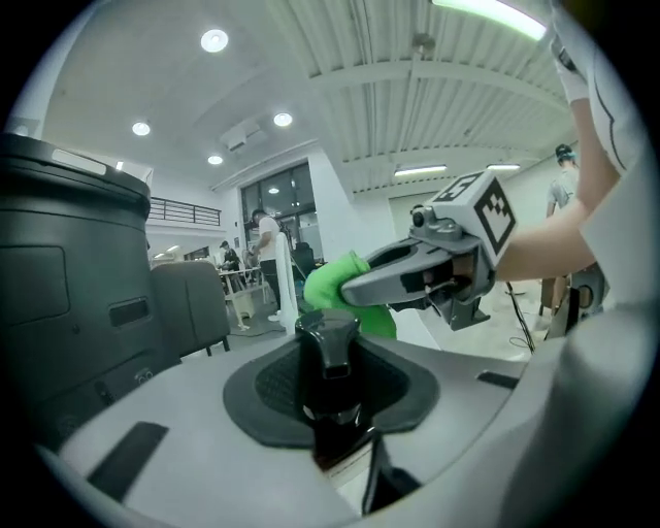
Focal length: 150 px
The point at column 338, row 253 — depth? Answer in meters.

4.805 m

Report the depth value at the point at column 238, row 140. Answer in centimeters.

342.7 cm

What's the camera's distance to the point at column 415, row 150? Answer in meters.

2.510 m

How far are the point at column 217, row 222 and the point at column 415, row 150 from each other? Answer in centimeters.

670.0 cm

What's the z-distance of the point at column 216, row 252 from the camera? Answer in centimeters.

538.0 cm

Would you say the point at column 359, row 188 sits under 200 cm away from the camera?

nope

